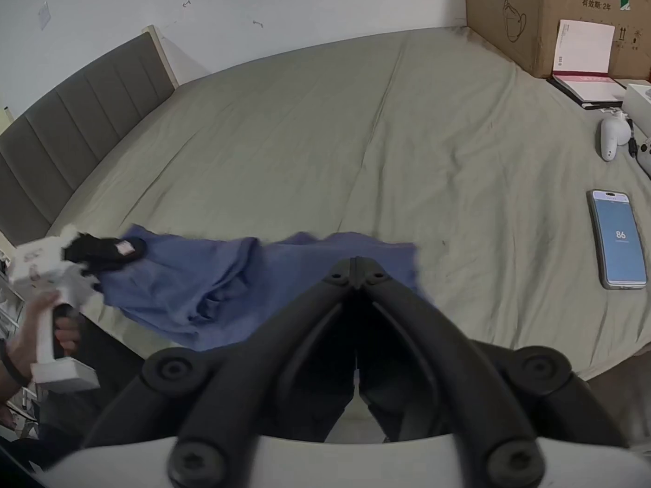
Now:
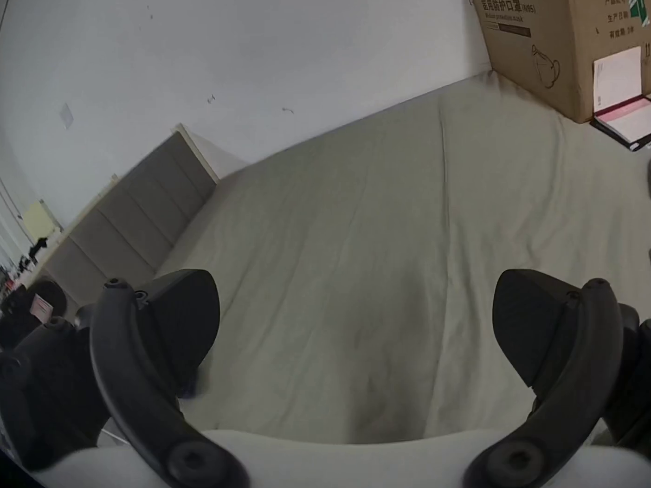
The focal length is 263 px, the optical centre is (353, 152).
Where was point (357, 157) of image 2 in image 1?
[311, 69]
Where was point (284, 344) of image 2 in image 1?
[191, 214]
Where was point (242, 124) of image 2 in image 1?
[211, 31]
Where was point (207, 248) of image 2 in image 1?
[150, 137]
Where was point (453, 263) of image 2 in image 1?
[371, 154]
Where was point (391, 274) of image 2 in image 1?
[309, 158]
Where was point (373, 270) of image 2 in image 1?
[293, 153]
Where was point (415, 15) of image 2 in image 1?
out of view
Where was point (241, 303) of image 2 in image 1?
[165, 180]
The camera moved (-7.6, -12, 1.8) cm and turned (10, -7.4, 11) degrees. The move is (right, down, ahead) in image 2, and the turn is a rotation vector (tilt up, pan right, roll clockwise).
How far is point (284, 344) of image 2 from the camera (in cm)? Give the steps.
Same point in image 1: (191, 214)
Lens distortion: too large to triangulate
Estimated depth ≈ 38.1 cm
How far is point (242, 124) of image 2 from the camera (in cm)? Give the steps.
Same point in image 1: (211, 31)
Lens distortion: too large to triangulate
Estimated depth ≈ 121.9 cm
